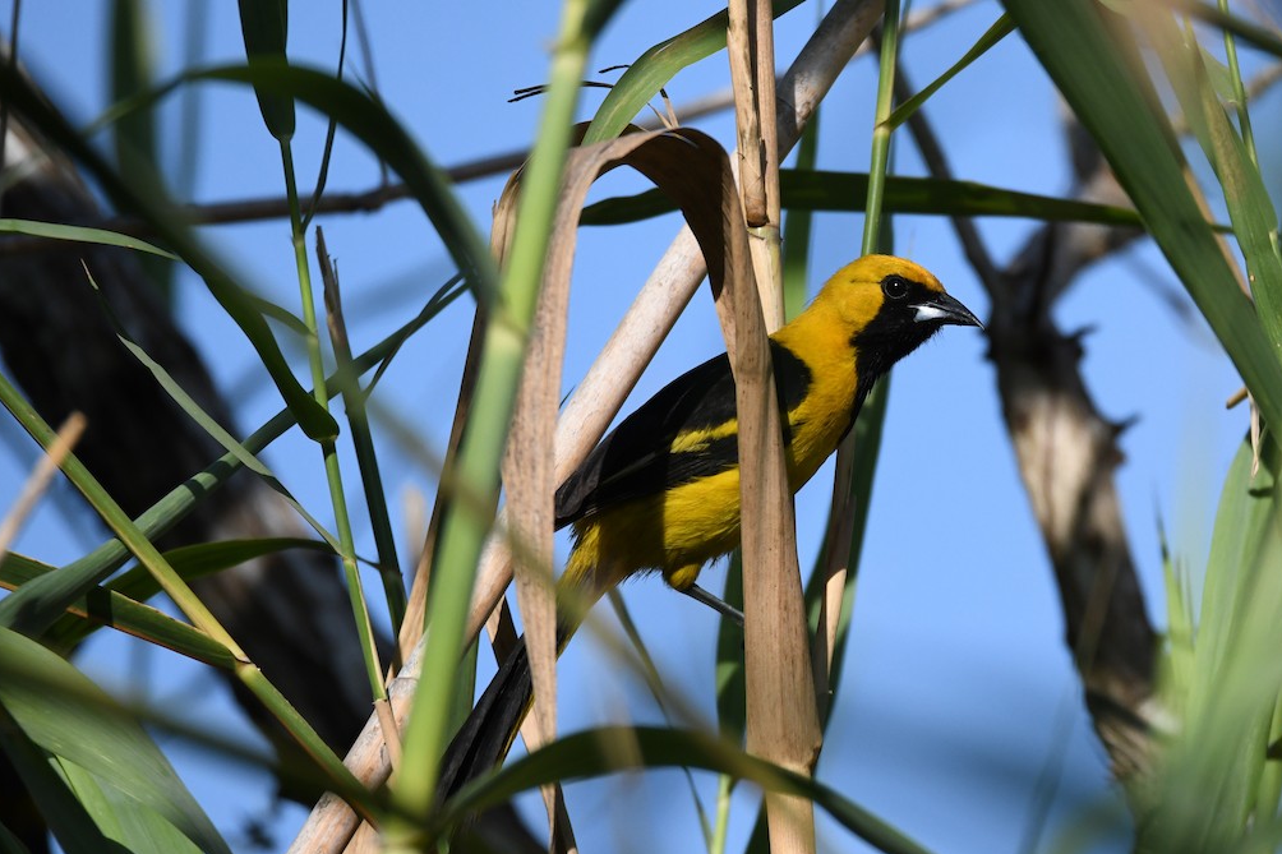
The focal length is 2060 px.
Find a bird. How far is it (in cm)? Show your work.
Location: (696, 466)
Endpoints: (438, 774), (921, 268)
Size in the image = √((921 − 438)² + (774 − 268)²) = 700 px
Real size ≈ 20.3 cm
Distance = focal length × real size / size in the image = 2060 × 20.3 / 700 = 59.7 cm
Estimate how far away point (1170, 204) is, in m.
0.338
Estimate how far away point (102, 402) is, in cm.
76.5
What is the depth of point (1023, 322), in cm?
69.4
